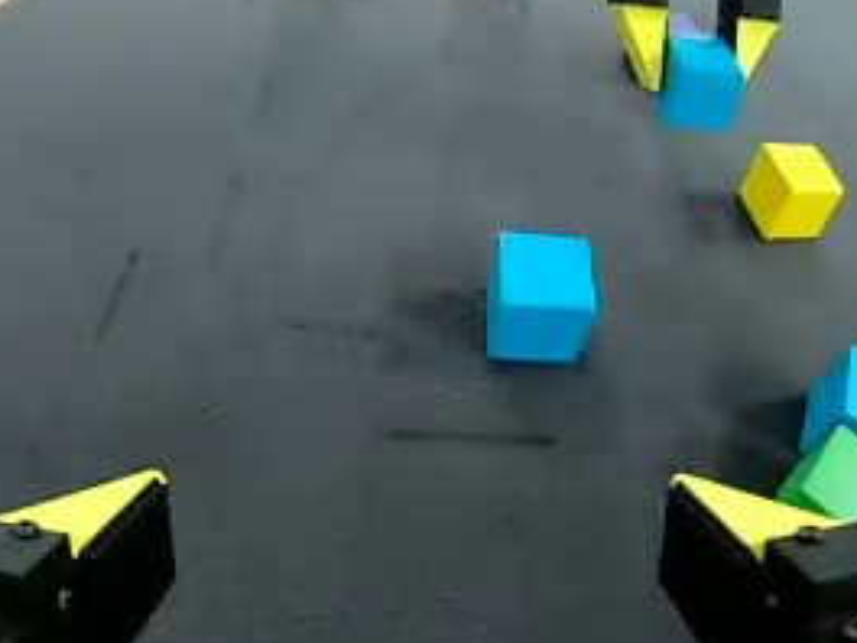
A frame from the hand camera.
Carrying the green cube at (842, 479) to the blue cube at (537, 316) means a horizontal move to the left in the frame.
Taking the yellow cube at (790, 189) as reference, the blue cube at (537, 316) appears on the left side in the photo.
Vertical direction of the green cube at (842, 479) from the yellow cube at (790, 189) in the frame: down
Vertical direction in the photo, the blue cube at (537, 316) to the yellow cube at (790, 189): up.
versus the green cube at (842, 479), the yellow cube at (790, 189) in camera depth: farther
